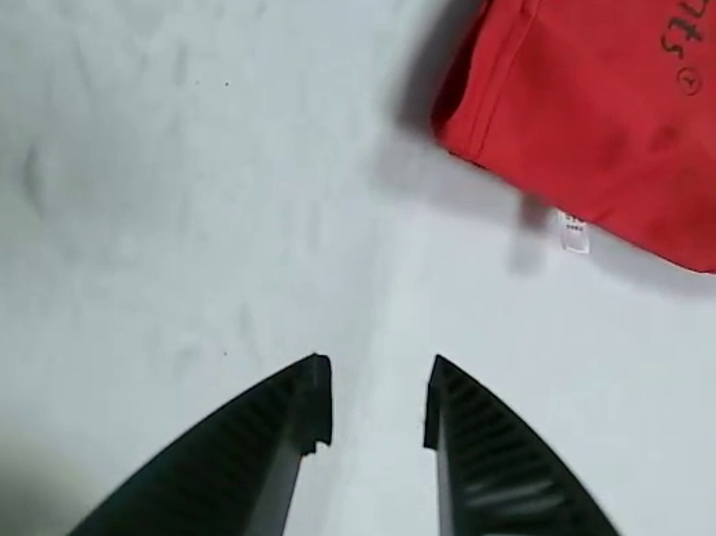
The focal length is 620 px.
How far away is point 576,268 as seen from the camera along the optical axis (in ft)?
0.869

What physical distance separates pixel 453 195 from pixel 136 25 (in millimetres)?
133

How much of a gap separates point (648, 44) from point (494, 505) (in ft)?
0.735

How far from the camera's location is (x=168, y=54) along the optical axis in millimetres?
228

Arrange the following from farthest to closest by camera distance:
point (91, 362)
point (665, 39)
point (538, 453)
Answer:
point (665, 39) > point (91, 362) > point (538, 453)

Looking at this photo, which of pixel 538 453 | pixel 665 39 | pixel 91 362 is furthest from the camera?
pixel 665 39

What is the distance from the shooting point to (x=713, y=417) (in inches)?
11.03

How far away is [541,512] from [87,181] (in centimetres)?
19.2

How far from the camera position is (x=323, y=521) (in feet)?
0.779

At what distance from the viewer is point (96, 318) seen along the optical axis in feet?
0.725

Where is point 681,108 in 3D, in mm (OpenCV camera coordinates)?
(130, -64, 251)

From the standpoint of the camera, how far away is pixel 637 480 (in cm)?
27.1

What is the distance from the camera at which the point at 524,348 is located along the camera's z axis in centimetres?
25.9

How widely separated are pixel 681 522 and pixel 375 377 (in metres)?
0.160

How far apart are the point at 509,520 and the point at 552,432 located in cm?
19.0

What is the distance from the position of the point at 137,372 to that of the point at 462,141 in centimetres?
14.6

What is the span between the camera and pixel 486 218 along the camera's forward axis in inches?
10.06

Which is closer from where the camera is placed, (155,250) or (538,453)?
(538,453)

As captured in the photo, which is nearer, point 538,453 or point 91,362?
point 538,453

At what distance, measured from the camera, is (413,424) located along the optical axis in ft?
0.809

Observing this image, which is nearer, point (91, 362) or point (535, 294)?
point (91, 362)

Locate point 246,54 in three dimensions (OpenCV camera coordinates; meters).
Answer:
(-0.041, -0.079, 0.234)

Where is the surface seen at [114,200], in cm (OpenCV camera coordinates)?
(-8.7, -2.4, 22.3)
